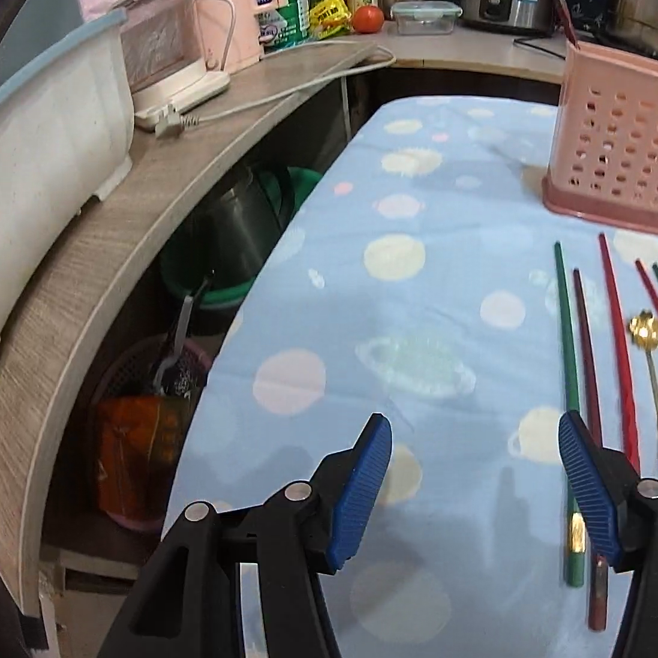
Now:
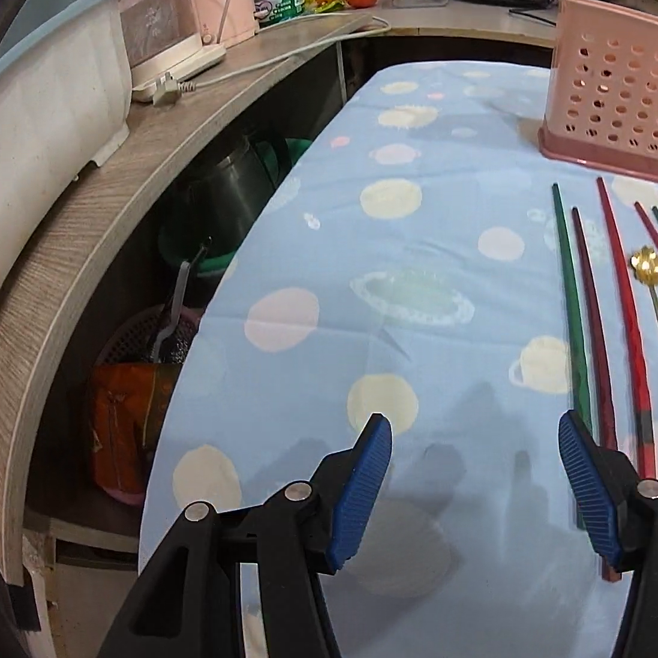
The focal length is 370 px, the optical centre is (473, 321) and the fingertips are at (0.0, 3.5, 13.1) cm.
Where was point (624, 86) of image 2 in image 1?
[629, 141]
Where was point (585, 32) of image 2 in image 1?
[593, 86]
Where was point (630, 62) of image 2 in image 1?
[637, 117]
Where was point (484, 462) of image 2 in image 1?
[484, 523]
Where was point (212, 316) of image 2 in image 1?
[221, 372]
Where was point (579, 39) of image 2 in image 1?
[586, 93]
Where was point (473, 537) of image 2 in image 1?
[471, 589]
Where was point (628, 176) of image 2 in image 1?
[630, 230]
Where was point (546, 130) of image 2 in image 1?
[549, 182]
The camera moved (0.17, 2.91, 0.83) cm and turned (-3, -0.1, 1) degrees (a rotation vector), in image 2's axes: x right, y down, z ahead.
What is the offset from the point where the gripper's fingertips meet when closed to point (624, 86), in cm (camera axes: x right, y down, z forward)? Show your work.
In image 1: (629, 141)
Lens distortion: too large to triangulate
Depth ≈ 22.5 cm
Right of the camera ≈ 11.6 cm
Down from the camera ≈ -18.1 cm
From the fingertips = (right, down, depth) - fingertips = (11.6, -18.1, 22.5) - (0.0, 3.5, 13.1) = (11.6, -21.6, 9.4) cm
Between the fingers? no
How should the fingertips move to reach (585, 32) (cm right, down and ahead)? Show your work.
In image 1: (593, 86)
Lens distortion: too large to triangulate
Depth ≈ 19.6 cm
Right of the camera ≈ 8.1 cm
Down from the camera ≈ -20.7 cm
From the fingertips = (right, down, depth) - fingertips = (8.1, -20.7, 19.6) - (0.0, 3.5, 13.1) = (8.1, -24.2, 6.5) cm
Between the fingers? no
